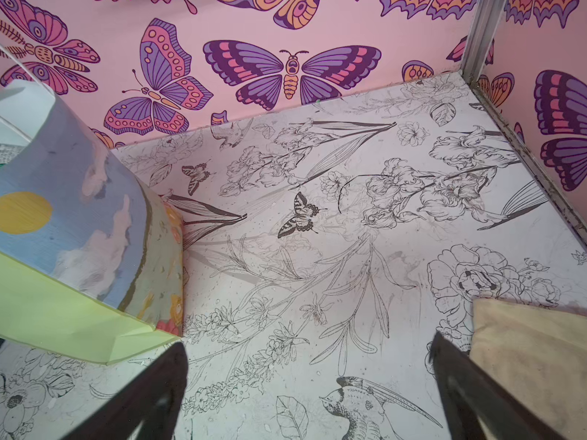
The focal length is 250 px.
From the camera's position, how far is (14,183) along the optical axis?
0.182 m

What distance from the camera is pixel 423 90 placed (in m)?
0.507

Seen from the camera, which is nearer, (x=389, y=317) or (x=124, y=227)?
(x=124, y=227)

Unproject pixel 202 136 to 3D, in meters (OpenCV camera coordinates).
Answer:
(-0.217, -0.188, 0.611)

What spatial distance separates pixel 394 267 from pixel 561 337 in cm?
17.4

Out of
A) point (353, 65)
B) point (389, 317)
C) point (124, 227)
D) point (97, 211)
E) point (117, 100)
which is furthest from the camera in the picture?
point (117, 100)

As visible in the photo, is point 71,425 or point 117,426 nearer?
point 117,426

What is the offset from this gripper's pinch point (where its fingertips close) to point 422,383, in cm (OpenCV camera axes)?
(13.5, 11.8, 16.9)

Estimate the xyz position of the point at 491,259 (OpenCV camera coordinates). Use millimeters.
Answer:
(259, 48, 309)

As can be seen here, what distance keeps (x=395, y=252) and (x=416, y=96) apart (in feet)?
1.125

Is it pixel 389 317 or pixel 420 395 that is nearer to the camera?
pixel 420 395

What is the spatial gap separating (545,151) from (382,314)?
15.25 inches

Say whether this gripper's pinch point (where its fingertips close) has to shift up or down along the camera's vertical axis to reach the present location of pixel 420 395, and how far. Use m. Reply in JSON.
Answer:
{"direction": "down", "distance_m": 0.126}

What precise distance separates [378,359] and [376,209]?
0.200 metres

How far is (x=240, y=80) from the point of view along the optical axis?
576 millimetres

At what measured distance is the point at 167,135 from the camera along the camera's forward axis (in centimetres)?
68.7

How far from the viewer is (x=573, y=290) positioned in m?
0.270

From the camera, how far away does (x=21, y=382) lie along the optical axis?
0.390m

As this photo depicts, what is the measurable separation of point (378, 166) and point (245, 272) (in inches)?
11.12

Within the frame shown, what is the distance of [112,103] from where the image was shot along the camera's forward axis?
0.624 meters

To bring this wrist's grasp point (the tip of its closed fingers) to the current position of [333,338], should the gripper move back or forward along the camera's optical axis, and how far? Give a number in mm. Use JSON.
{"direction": "forward", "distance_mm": 214}

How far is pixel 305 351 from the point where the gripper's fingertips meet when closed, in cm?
23.9

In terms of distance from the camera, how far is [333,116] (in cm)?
53.5

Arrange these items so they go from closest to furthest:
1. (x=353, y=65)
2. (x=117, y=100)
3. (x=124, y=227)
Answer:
(x=124, y=227)
(x=353, y=65)
(x=117, y=100)

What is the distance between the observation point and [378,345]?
0.293 metres

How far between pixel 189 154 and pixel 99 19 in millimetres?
272

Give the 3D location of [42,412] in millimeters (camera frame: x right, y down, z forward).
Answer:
(-335, 241, 359)
